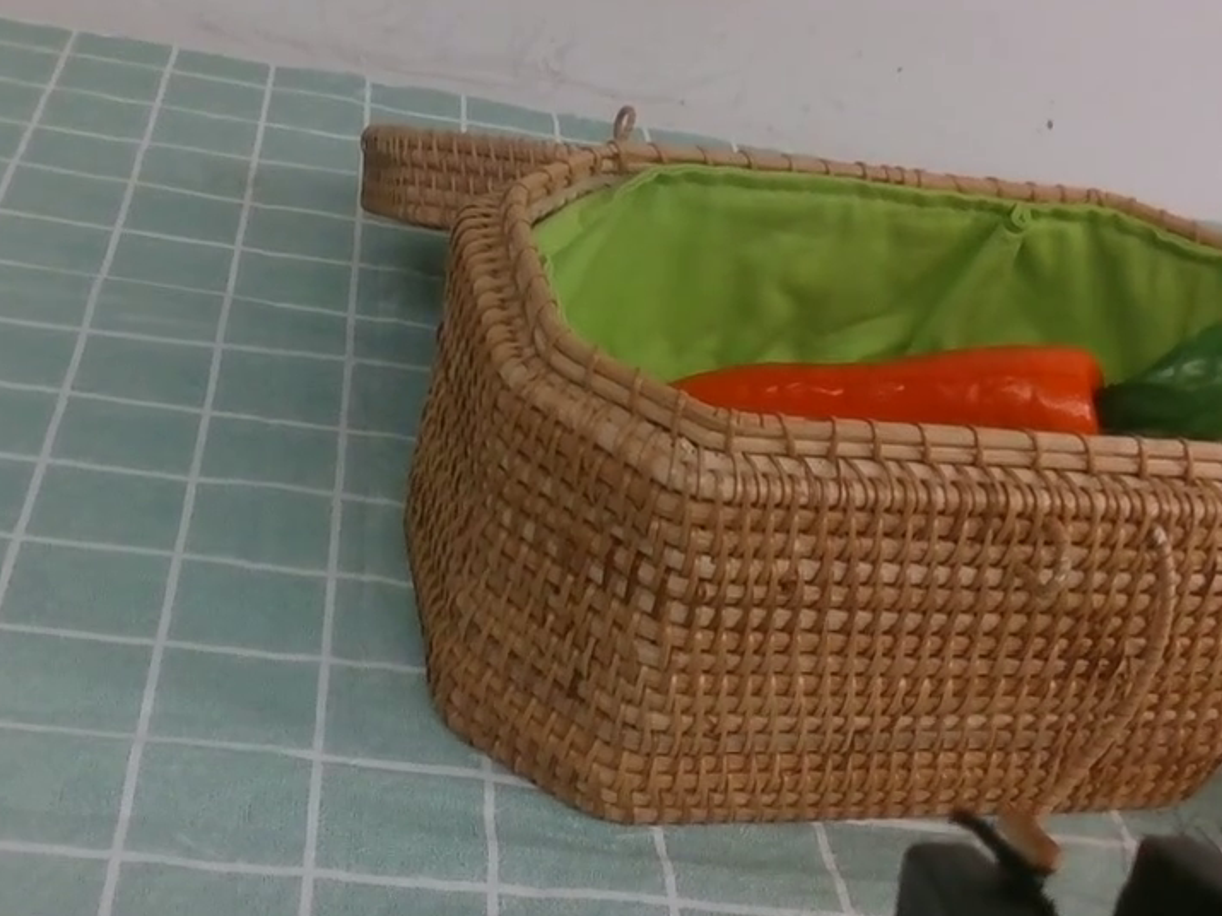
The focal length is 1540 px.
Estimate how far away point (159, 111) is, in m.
0.735
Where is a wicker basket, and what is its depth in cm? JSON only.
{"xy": [783, 617], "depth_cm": 38.2}
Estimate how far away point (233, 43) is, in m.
0.786
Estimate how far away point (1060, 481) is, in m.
0.374
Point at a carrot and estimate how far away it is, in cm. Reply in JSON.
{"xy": [988, 387], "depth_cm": 45.5}
